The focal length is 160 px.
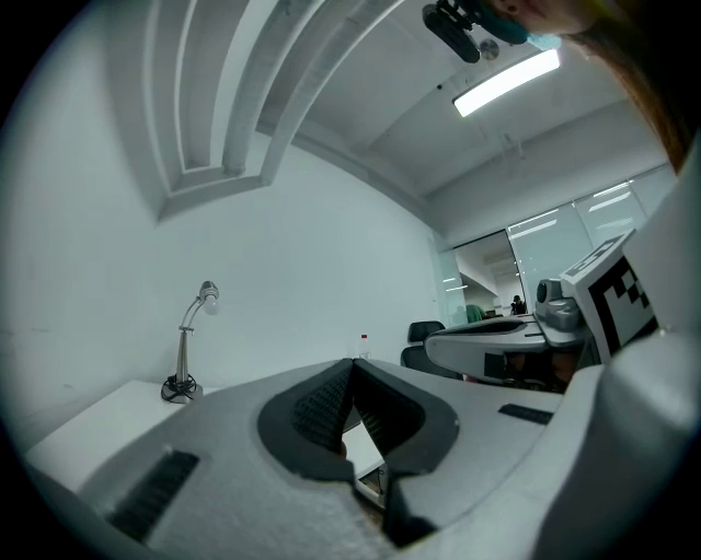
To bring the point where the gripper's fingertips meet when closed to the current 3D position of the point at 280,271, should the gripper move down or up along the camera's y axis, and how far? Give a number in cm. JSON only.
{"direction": "up", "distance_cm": 9.0}

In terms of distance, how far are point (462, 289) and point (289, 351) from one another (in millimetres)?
2493

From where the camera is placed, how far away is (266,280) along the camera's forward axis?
0.778 metres

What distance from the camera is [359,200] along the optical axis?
138.2 cm

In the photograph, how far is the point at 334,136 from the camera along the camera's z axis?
1.674 metres

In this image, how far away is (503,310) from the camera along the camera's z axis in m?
5.398

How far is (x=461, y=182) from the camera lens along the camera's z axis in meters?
2.430

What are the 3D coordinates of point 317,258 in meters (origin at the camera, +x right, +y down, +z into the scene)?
(-0.209, -0.123, 0.984)

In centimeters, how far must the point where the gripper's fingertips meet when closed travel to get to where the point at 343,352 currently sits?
90.4

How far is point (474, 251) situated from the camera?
4.087 meters

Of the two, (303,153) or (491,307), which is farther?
(491,307)

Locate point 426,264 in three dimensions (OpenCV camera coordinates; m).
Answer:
(0.874, -0.171, 1.823)

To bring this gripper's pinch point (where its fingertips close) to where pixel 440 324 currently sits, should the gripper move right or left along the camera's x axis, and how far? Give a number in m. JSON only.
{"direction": "right", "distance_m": 0.810}

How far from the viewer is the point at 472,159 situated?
6.614 ft

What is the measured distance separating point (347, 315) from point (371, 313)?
206 millimetres

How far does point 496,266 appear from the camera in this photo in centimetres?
460.2

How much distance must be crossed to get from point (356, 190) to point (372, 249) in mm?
588

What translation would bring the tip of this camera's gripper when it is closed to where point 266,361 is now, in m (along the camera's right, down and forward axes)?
(-0.406, 0.336, 0.569)

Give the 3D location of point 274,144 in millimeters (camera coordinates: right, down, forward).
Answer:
(-393, -685, 660)

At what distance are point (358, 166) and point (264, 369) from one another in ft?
7.151

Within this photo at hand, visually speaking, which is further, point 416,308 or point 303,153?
point 416,308

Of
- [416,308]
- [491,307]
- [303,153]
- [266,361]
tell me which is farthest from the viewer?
[491,307]

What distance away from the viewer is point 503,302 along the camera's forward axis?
5387 mm

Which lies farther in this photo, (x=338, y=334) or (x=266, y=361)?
(x=338, y=334)

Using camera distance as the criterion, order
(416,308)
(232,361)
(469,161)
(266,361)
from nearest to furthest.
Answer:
(232,361) → (266,361) → (416,308) → (469,161)

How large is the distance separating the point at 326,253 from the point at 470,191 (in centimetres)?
290.1

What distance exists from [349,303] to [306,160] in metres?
1.170
